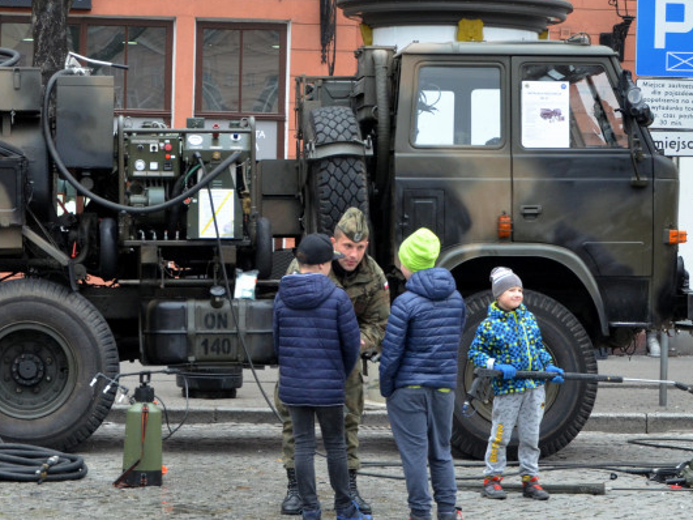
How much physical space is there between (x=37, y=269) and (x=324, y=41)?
48.4 feet

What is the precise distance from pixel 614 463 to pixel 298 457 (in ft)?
16.2

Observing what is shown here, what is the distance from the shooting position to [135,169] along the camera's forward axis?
2017 centimetres

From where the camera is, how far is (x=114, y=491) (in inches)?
680

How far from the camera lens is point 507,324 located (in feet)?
57.9

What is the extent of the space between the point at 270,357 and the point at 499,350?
9.39ft

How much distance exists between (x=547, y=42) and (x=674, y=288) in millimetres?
1885

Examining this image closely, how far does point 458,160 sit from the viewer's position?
20326 millimetres

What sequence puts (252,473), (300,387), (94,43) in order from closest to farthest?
(300,387)
(252,473)
(94,43)

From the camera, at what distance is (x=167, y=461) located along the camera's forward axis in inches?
786

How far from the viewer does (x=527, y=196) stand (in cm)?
2034

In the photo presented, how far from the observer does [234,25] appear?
35.3m

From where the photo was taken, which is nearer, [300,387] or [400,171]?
[300,387]

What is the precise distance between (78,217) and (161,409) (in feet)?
10.7

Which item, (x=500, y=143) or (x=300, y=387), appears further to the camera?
(x=500, y=143)

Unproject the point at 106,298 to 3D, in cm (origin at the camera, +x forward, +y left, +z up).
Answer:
(2077, 163, -26)

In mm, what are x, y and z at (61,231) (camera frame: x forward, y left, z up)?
(20589, 1913, 189)

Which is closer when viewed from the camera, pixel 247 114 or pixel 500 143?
pixel 500 143

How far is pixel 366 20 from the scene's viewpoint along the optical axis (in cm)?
2391

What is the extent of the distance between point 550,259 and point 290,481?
172 inches

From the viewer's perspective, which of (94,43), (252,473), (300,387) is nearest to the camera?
(300,387)

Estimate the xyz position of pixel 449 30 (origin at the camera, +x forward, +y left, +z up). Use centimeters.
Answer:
(2305, -77, 172)

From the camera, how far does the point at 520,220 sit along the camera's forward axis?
20328 mm
